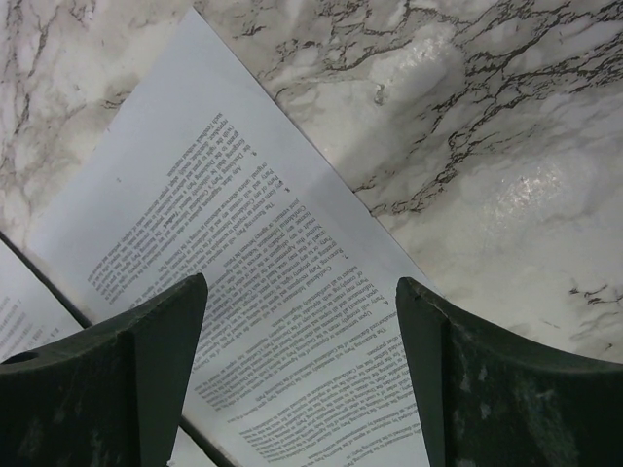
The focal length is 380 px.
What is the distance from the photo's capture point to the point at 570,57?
15.2cm

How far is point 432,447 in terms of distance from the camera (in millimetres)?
107

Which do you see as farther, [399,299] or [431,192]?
[431,192]

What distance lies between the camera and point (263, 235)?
21.7cm

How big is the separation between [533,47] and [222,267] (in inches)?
7.54

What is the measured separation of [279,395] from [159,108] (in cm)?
19.4

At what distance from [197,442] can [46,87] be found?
269 millimetres

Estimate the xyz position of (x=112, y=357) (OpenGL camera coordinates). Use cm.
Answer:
(-4.4, -2.6, -8.2)

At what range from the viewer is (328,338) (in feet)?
0.75

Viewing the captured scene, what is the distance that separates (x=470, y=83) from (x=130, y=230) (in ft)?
0.69

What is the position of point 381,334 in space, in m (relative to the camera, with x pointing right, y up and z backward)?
(0.038, -0.056, -0.219)

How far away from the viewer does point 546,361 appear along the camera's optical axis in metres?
0.07

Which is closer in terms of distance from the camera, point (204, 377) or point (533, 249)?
point (533, 249)

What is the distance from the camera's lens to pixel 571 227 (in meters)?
0.17

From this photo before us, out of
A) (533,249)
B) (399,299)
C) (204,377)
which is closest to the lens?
(399,299)

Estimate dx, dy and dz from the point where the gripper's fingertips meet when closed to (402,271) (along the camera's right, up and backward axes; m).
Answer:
(0.052, 0.001, -0.054)

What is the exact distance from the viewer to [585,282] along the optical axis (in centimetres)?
18.0

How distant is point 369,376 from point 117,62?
0.751ft

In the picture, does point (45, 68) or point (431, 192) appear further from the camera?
point (45, 68)

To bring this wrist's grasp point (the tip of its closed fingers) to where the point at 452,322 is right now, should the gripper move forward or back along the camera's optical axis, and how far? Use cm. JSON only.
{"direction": "back", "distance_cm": 5.4}

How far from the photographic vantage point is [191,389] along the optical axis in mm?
277

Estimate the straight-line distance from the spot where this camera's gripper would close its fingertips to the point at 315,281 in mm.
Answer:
70

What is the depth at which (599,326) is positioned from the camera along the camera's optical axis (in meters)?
0.18

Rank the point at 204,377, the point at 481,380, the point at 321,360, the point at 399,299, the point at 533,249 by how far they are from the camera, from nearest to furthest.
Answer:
the point at 481,380 < the point at 399,299 < the point at 533,249 < the point at 321,360 < the point at 204,377

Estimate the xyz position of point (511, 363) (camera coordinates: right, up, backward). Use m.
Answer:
(0.034, -0.022, -0.066)

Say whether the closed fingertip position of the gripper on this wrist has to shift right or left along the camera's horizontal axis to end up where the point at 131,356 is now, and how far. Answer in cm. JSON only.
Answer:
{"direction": "left", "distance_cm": 3.8}

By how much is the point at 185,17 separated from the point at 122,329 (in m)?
0.16
